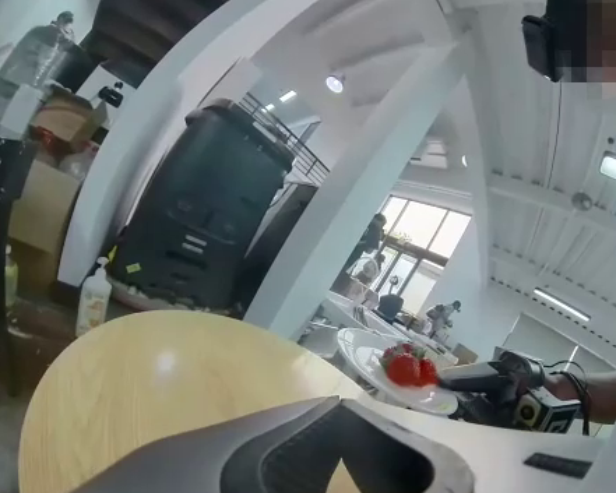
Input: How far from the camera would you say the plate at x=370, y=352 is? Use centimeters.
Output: 20 cm
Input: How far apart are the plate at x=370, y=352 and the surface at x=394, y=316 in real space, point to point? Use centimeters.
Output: 298 cm
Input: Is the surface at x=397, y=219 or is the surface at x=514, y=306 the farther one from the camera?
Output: the surface at x=397, y=219
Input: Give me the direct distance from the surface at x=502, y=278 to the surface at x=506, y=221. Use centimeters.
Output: 242 cm
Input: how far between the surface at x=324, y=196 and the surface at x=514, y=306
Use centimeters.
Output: 518 cm
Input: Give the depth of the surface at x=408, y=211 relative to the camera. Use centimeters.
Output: 550 cm
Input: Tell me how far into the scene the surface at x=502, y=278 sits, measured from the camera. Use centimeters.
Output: 343 cm
